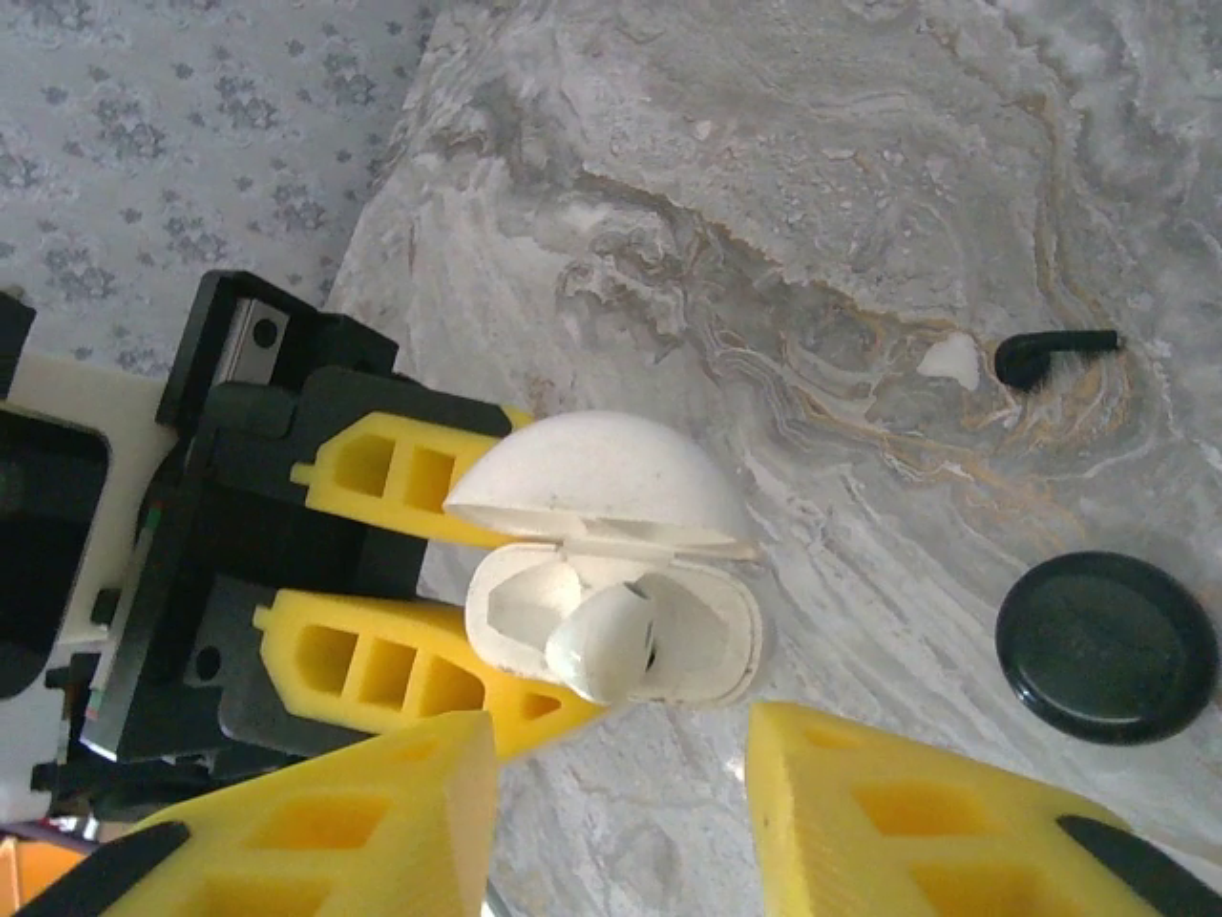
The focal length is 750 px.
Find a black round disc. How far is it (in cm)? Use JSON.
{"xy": [1108, 648], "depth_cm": 18.6}
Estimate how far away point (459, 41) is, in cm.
56.5
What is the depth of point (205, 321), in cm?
15.3
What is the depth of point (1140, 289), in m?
0.215
